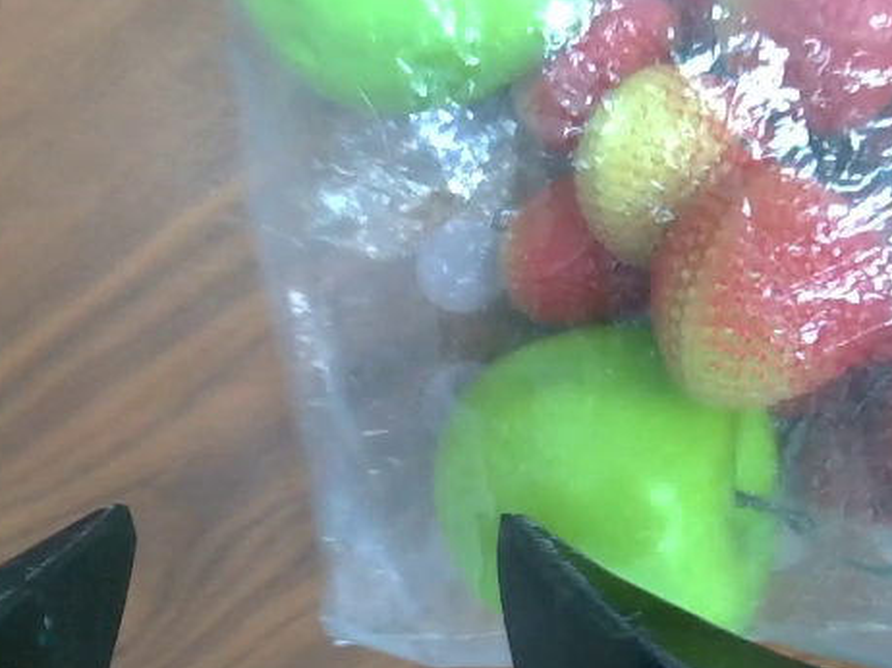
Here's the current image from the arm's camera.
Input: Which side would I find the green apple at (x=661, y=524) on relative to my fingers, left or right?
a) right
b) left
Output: a
